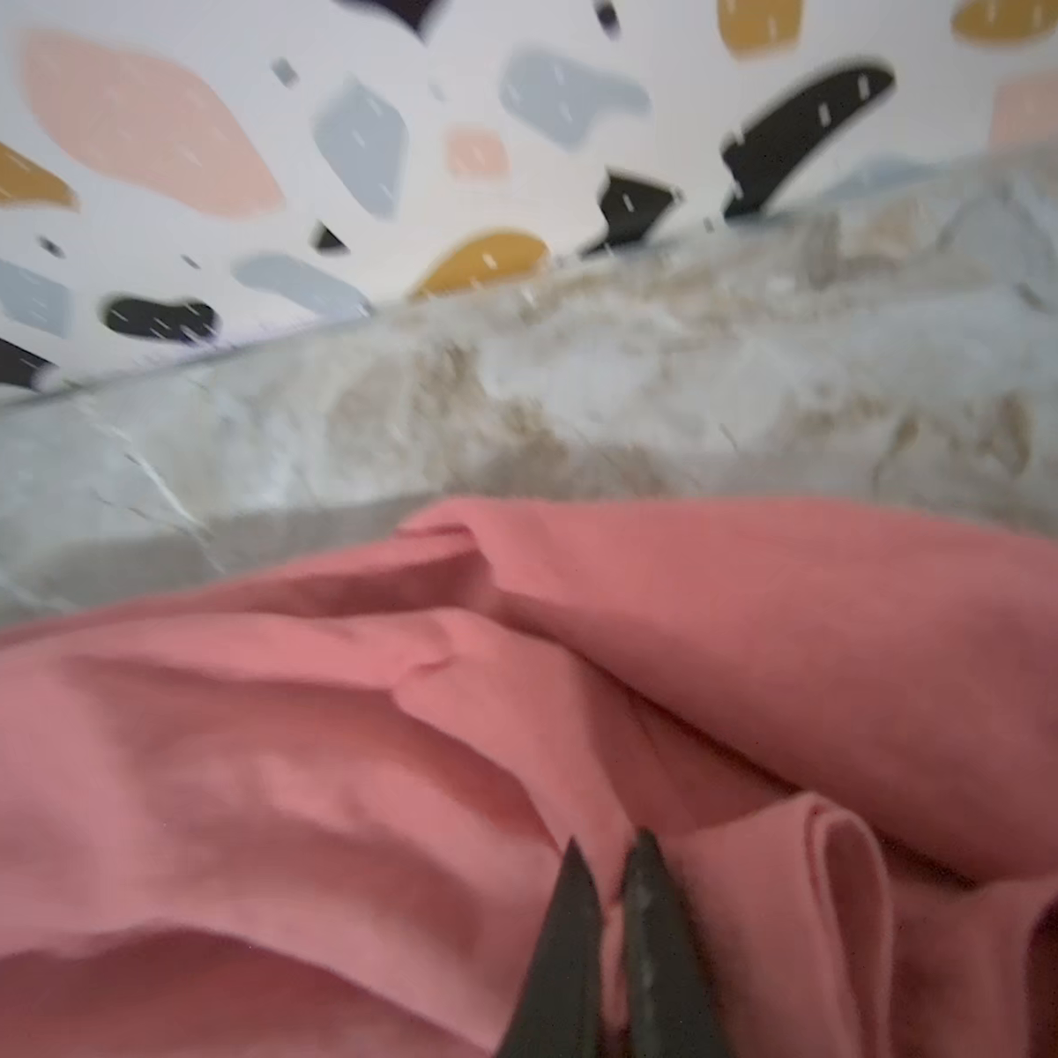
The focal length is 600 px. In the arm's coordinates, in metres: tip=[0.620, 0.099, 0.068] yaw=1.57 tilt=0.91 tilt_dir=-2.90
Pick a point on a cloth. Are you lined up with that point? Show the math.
Cloth: at (140, 762)
Spot straight below the gripper: (658, 845)
Error right in the image ~ -0.103 m
Error up in the image ~ 0.016 m
Image right, in the arm's axes = (cos(yaw), sin(yaw)) = (cos(1.57), sin(1.57)) = (0.001, 1.000)
Image up, in the arm's axes = (-sin(yaw), cos(yaw)) = (-1.000, 0.001)
Move = error right * image right + error up * image up = -0.103 * (0.001, 1.000) + 0.016 * (-1.000, 0.001) = (-0.016, -0.103) m
New position = tip + move = (0.620, 0.099) + (-0.016, -0.103) = (0.604, -0.004) m
Distance to move = sqrt((-0.016)**2 + (-0.103)**2) = 0.104 m
Lined up (within 0.02 m)? 0.104 >= 0.02, so no
